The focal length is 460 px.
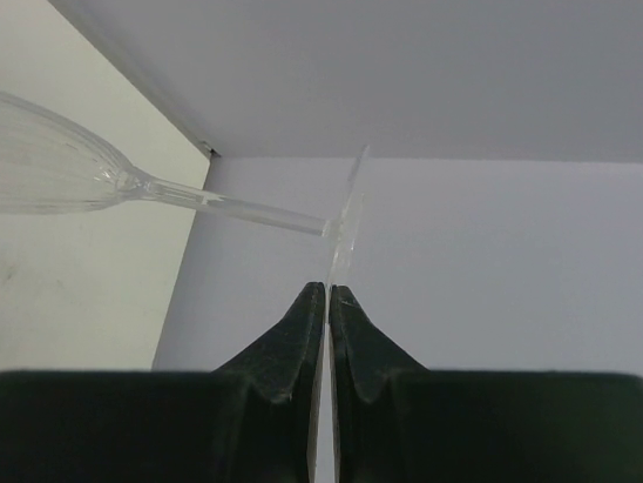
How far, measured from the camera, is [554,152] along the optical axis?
557mm

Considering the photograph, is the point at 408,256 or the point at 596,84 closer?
the point at 596,84

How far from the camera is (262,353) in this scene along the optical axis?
8.5cm

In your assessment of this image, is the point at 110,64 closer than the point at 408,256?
Yes

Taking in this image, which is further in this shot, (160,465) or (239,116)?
(239,116)

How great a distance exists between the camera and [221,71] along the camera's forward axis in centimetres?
52.0

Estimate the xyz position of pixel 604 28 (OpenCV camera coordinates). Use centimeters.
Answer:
(23.4, -17.5, 36.5)

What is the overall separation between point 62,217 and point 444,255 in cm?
43.7

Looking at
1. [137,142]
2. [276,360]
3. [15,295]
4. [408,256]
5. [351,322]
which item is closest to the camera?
[276,360]

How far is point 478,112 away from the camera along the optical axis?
0.51m

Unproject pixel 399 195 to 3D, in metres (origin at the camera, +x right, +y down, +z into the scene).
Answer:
(0.108, -0.063, 0.633)

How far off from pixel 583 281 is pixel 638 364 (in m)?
0.10

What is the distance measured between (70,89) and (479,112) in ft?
1.41

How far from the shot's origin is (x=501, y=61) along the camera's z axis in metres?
0.42

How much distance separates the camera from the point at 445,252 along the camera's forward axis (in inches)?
23.36

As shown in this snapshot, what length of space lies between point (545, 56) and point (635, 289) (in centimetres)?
29.3

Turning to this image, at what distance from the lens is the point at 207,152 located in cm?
70.5

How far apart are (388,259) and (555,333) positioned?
0.22 metres

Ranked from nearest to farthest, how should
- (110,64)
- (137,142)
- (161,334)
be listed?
(110,64)
(137,142)
(161,334)

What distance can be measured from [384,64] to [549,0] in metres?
0.16

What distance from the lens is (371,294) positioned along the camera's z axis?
603mm

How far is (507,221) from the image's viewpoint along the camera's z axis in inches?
22.90

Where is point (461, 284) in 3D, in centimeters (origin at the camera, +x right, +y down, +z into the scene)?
(17.6, 5.4, 57.5)
